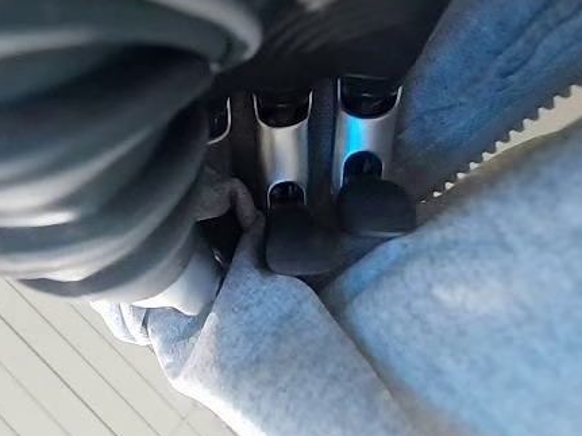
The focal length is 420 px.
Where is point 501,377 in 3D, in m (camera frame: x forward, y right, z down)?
(0.088, 0.040, 0.031)

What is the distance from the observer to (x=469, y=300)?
0.09 meters

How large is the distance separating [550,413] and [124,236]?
0.08 metres

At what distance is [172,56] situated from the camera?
60 mm

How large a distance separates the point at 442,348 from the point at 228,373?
4.4 centimetres

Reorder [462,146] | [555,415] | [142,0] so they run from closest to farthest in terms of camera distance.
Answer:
1. [142,0]
2. [555,415]
3. [462,146]

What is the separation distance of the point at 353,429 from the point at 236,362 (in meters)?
0.03

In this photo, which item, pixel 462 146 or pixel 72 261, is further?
pixel 462 146

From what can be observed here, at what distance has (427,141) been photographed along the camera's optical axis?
11.0 cm

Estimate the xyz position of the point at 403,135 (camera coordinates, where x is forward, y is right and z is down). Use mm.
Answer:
(110, 27, -20)

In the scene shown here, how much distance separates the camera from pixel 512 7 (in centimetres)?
9.7

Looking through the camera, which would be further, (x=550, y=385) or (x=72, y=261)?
(x=550, y=385)

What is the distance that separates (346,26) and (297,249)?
0.04 m

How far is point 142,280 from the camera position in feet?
0.26

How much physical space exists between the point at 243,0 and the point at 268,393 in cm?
7.3

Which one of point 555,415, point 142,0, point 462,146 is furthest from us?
point 462,146

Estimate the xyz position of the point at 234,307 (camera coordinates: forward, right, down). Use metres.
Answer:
(0.092, -0.012, 0.020)

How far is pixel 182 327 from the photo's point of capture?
0.10 meters

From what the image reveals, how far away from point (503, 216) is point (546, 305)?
0.02 metres

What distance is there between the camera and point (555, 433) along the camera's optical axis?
0.08 metres

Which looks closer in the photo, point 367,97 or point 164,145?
point 164,145

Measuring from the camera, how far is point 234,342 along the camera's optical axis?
9.0 centimetres

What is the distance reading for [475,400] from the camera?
0.09 meters
